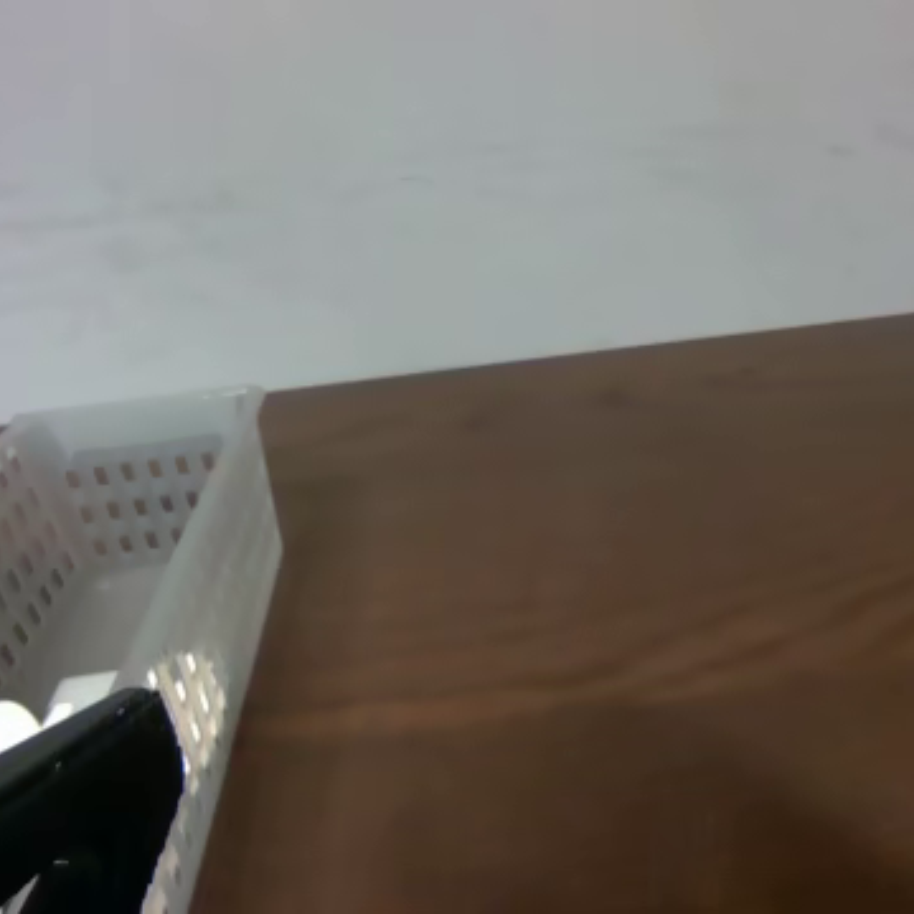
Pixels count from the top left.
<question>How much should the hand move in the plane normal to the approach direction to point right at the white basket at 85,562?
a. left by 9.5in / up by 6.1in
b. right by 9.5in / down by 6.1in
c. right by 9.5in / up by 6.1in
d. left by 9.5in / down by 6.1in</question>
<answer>d. left by 9.5in / down by 6.1in</answer>
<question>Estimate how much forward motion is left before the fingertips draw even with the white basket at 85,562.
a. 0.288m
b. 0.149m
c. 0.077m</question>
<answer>a. 0.288m</answer>
